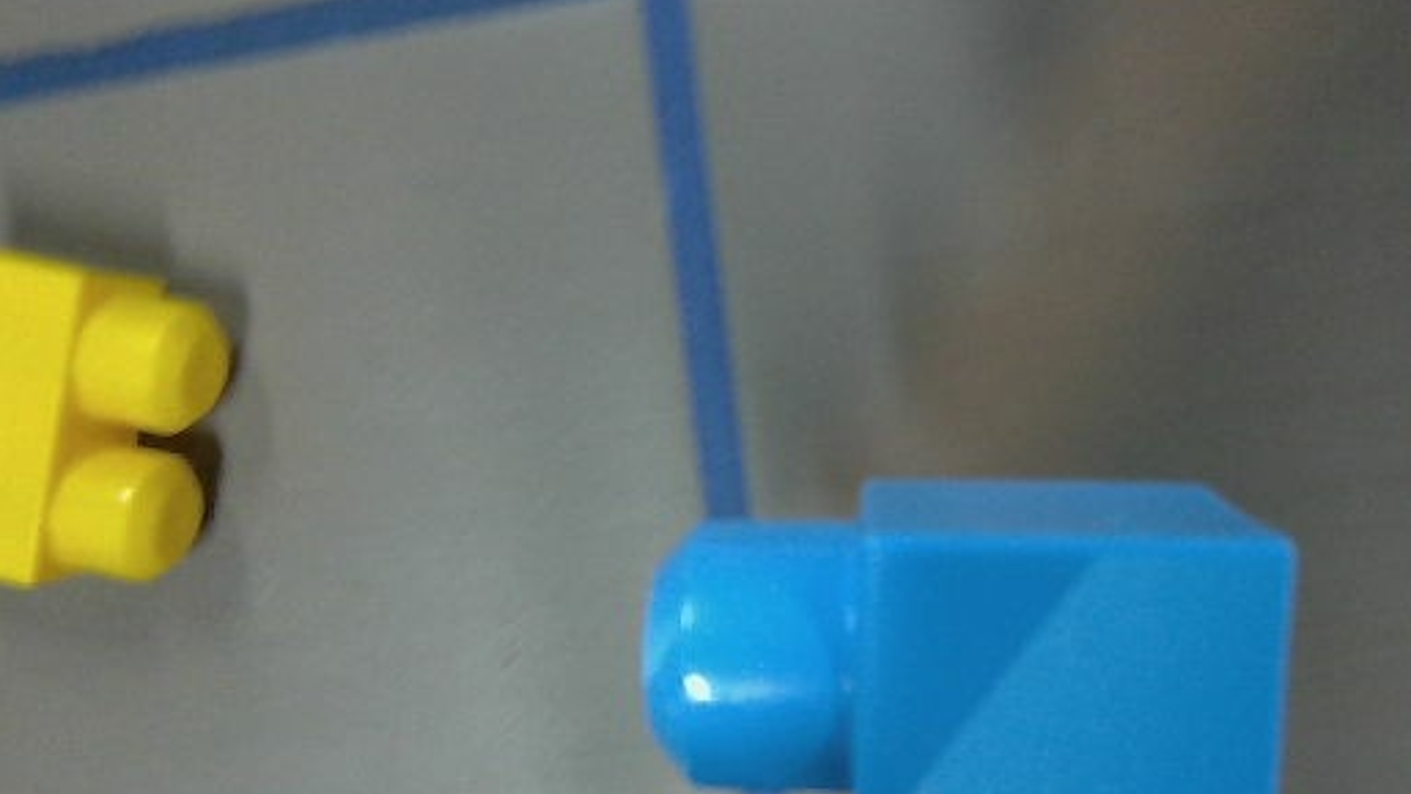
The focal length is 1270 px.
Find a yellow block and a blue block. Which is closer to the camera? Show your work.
Yellow block: pixel (75, 358), depth: about 25.6 cm
Blue block: pixel (1039, 668), depth: about 11.3 cm
Compare the depths: 11.3 < 25.6
Closer: blue block
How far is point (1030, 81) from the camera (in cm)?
26.6
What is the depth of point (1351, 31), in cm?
26.2
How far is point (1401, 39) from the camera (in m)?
0.261
